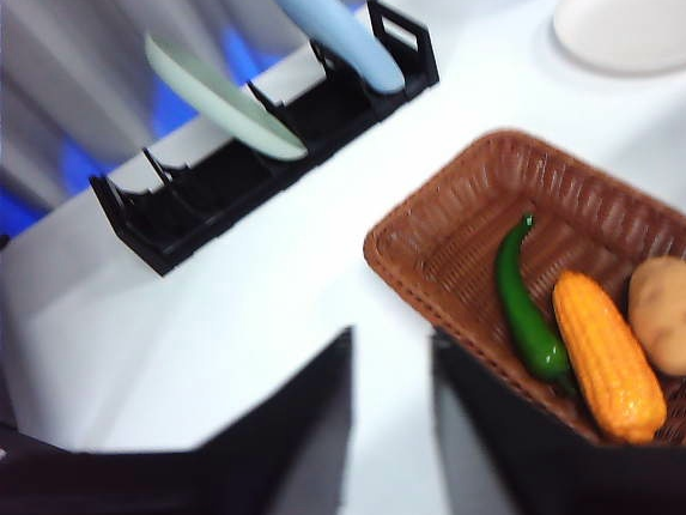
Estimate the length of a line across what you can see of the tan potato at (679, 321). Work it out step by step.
True size ≈ 8.3 cm
Edge pixels: (679, 259), (679, 376)
Size in the image = 376 - 259 = 117 px
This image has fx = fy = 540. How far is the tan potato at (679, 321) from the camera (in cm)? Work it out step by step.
Depth = focal length * true size / size in the image = 540 * 8.3 / 117 = 38.3 cm
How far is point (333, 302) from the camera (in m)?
0.52
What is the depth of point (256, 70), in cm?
79.2
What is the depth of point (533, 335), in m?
0.41
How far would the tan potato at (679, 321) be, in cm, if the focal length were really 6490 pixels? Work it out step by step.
Depth = focal length * true size / size in the image = 6490 * 8.3 / 117 = 460.4 cm
